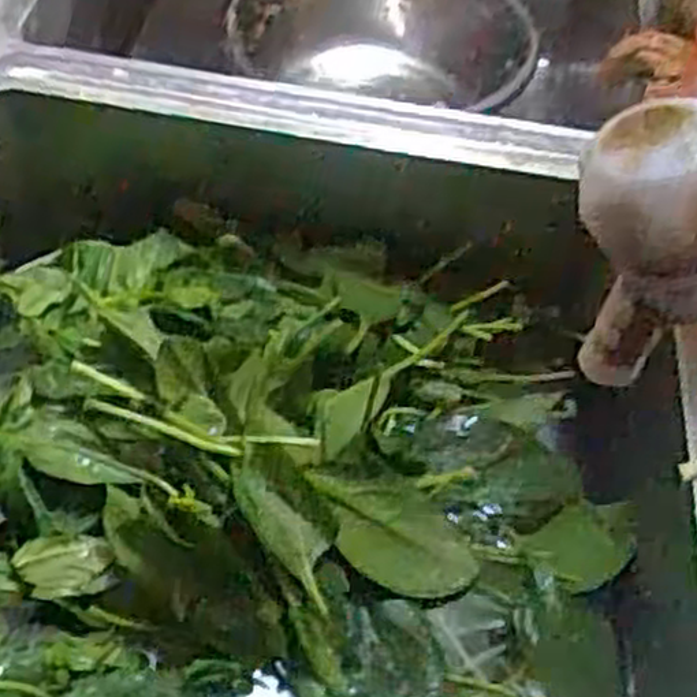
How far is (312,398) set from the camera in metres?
0.592

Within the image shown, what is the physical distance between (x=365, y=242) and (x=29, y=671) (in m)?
0.331

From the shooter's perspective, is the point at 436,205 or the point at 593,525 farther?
the point at 436,205

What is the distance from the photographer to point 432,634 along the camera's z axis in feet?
1.746

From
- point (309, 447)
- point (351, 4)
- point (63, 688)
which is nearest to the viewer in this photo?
point (63, 688)

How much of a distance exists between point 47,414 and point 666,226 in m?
0.355

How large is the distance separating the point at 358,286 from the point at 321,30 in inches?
15.81

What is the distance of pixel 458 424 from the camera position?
628mm

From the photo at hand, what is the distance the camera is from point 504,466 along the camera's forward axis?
24.24 inches

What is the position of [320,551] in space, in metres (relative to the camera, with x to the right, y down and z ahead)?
(-0.014, 0.098, 0.510)

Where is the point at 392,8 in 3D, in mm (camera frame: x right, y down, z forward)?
(38, -304, 985)

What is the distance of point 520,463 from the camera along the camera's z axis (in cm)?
62.1

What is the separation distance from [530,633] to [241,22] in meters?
0.617

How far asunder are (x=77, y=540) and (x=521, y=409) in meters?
0.280

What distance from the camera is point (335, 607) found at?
0.513 m

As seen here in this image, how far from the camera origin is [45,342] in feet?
2.066

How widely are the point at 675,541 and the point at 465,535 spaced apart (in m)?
0.112

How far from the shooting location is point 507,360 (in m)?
0.670

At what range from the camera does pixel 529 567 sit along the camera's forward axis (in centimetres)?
57.6

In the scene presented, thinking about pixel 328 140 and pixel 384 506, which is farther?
pixel 328 140

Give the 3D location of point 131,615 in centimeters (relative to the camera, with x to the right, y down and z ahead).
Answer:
(-10.5, 13.0, 50.2)

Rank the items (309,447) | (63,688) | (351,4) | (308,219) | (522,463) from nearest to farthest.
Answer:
(63,688)
(309,447)
(522,463)
(308,219)
(351,4)
